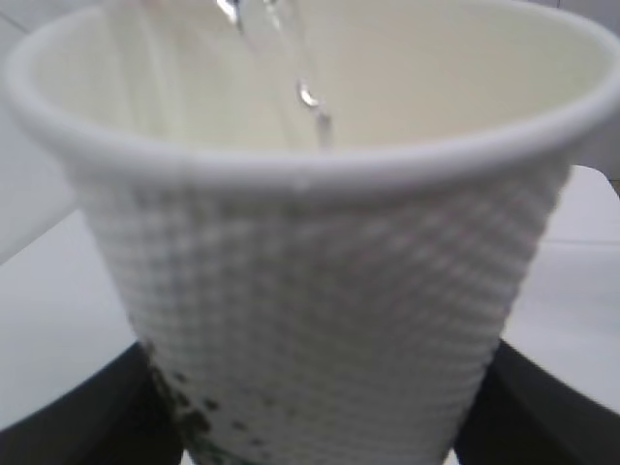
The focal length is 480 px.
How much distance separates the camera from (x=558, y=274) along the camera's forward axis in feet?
1.233

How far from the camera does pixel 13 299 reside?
1.334ft

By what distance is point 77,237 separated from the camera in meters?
0.488

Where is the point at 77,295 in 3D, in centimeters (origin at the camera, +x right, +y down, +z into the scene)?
(-19.5, 6.7, 40.3)

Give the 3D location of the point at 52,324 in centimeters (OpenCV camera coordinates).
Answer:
(-20.0, 8.4, 37.4)

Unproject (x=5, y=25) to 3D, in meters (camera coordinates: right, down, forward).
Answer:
(-0.271, -0.170, 0.426)

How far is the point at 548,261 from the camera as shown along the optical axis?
391mm

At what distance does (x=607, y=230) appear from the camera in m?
0.423

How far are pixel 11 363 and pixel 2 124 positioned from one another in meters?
0.265

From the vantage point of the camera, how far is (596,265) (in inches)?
15.01

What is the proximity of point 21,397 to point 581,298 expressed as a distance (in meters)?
0.392

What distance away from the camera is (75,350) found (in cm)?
34.7

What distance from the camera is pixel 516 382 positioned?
7.2 centimetres

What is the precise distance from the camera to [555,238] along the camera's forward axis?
41.8 centimetres

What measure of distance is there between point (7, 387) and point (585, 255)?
0.443 m

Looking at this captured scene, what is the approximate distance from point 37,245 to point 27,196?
73mm
